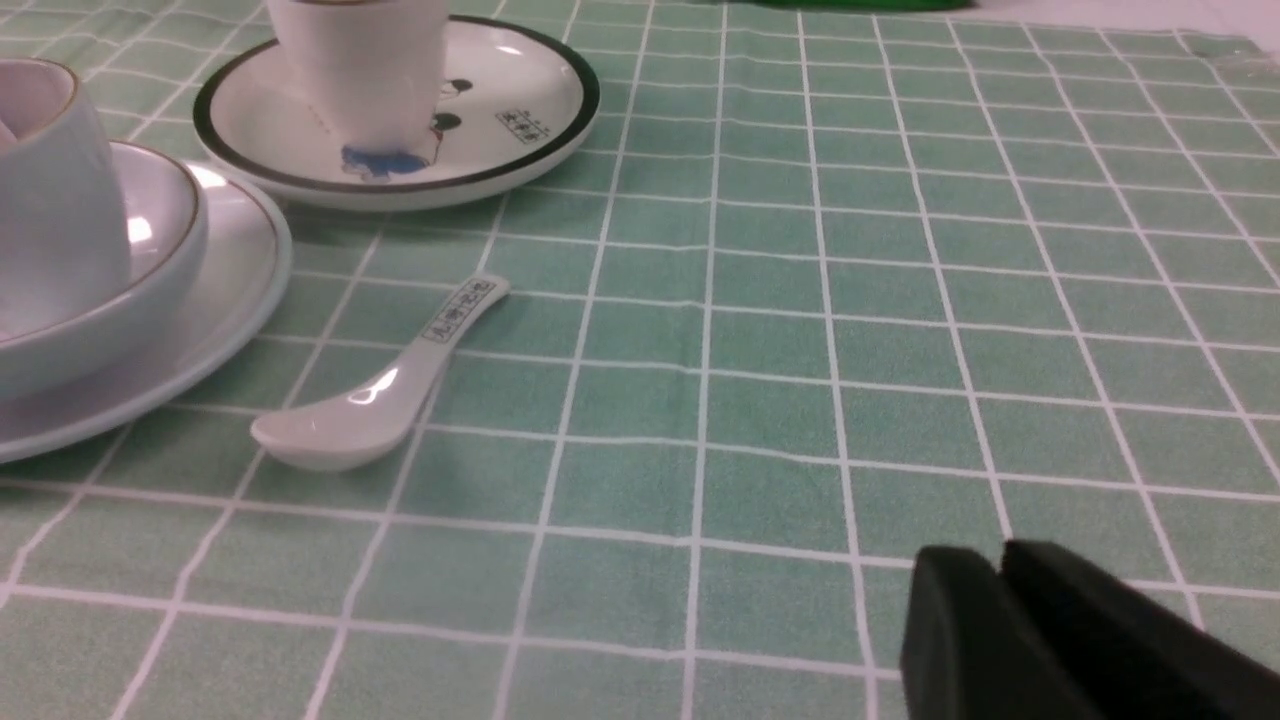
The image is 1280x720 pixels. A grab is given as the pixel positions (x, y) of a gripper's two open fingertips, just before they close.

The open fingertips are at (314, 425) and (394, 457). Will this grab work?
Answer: No

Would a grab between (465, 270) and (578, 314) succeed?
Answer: No

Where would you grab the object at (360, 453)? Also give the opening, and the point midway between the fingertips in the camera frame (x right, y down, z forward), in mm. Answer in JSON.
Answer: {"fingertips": [[348, 353], [497, 408]], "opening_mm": 63, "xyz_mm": [-84, 1, 321]}

